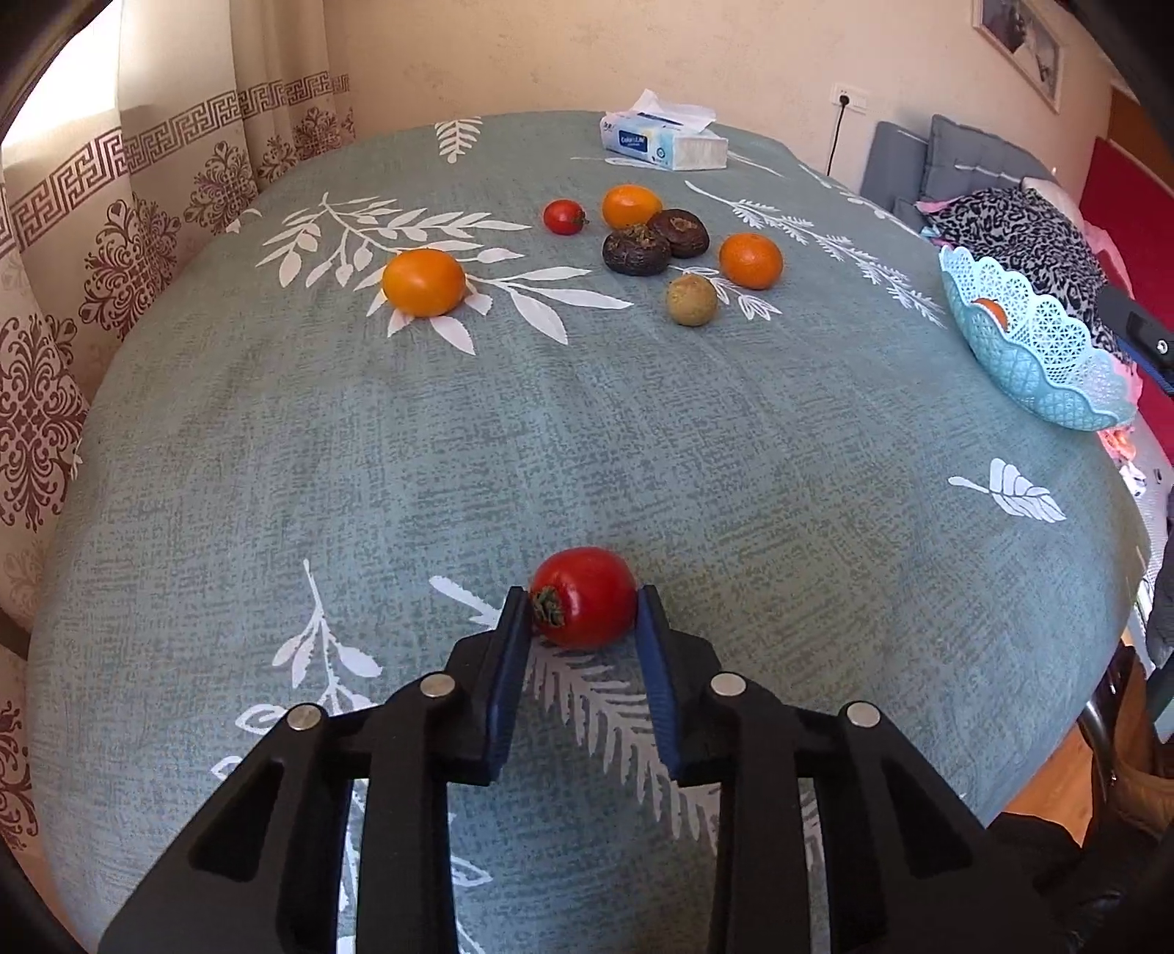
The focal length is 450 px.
Relative to the tissue box @ x=646, y=137, the red tomato @ x=585, y=591 is, in the camera's directions, 6.9 centimeters left, 40.2 centimeters down and 27.0 centimeters back.
The horizontal direction the tissue box @ x=646, y=137 must move in the image to reach the big orange @ x=422, y=279 is left.
depth from camera, the red tomato @ x=585, y=591 vs the big orange @ x=422, y=279: closer
